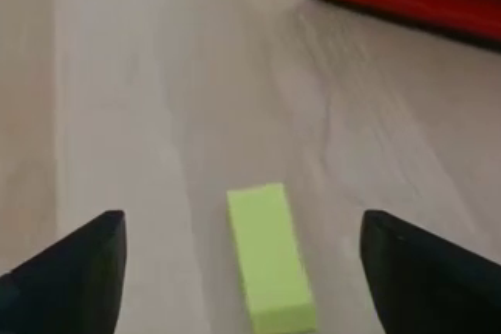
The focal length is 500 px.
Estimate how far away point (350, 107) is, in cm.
20.0
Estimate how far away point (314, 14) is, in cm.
23.4
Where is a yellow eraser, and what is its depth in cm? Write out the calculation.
Location: (269, 259)
Endpoints: (238, 268), (300, 255)
Apparent span = sqrt((300 - 238)^2 + (268 - 255)^2) = 63 px
Real span ≈ 2.0 cm
Depth = focal length * real span / apparent span = 500 * 2.0 / 63 = 15.9 cm
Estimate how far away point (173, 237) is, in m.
0.171
